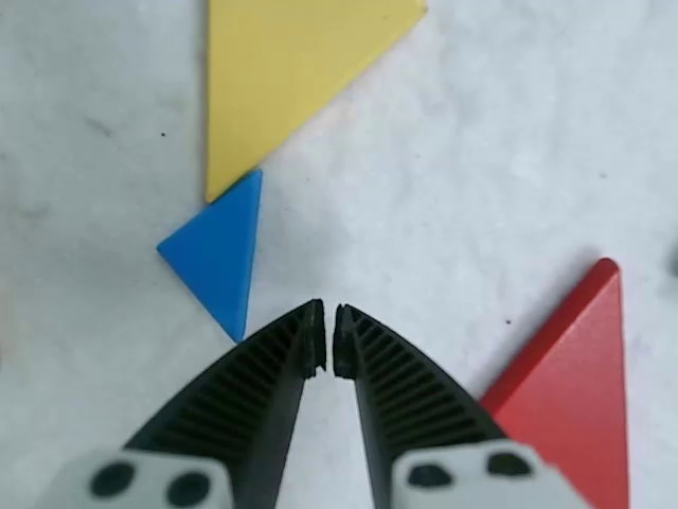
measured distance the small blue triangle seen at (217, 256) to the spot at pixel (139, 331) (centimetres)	3.7
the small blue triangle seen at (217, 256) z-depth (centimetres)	12.0
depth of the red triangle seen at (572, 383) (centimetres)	12.9
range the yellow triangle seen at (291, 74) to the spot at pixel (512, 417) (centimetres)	10.6
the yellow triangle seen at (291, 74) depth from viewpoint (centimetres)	10.7
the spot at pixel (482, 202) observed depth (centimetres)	12.1
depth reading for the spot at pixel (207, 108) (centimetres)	11.6
